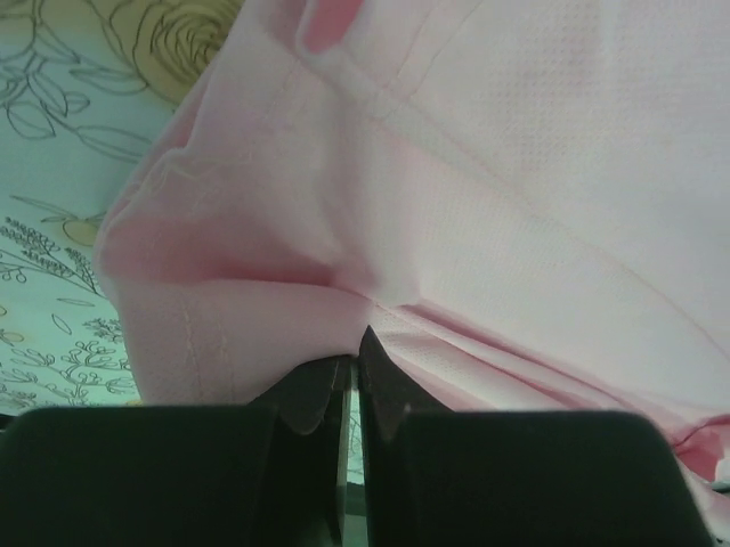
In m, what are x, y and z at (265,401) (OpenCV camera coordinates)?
(-0.016, 0.022, 0.080)

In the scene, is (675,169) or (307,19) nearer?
(307,19)

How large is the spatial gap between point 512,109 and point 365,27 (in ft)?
0.114

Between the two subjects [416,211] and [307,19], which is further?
[416,211]

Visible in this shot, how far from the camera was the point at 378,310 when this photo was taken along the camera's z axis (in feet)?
0.463

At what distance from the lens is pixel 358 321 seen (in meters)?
0.126

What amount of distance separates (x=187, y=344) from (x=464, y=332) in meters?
0.095

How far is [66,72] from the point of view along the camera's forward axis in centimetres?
8.6

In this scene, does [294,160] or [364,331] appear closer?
[294,160]

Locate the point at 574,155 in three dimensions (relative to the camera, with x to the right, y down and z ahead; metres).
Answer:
(0.050, -0.028, 0.101)

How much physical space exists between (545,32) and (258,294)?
3.28 inches

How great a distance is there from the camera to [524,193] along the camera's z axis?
0.364 feet

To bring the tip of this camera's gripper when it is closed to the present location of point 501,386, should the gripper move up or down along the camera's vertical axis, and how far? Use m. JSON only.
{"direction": "down", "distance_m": 0.027}

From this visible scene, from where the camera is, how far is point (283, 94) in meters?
0.090

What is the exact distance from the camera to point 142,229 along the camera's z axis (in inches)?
4.20

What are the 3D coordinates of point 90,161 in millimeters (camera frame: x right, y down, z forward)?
(-62, -27, 104)

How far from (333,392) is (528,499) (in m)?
0.060

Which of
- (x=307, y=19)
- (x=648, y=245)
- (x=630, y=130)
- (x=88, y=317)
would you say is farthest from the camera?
(x=88, y=317)

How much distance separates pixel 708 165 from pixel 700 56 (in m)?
0.031

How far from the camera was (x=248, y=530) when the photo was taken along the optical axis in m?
0.029

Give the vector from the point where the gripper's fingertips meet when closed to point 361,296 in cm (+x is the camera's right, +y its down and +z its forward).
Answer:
(0.3, -1.2, -1.7)

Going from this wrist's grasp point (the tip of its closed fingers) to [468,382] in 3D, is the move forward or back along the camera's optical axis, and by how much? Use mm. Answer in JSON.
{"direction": "forward", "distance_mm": 29}

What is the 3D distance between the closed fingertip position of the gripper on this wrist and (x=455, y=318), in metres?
0.036

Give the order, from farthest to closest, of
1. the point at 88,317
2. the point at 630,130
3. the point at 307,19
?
the point at 88,317 > the point at 630,130 > the point at 307,19

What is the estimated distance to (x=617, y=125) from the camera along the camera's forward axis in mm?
97

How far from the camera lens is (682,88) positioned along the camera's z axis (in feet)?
0.298
